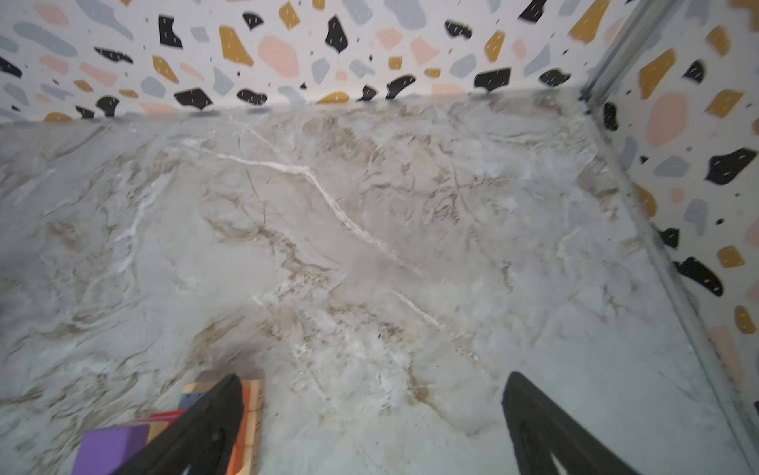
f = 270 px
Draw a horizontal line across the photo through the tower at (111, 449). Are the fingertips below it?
nope
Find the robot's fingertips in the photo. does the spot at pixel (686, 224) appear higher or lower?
higher
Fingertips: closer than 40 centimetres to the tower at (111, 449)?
yep
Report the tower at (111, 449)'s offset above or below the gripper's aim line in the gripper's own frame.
down 8.6 centimetres
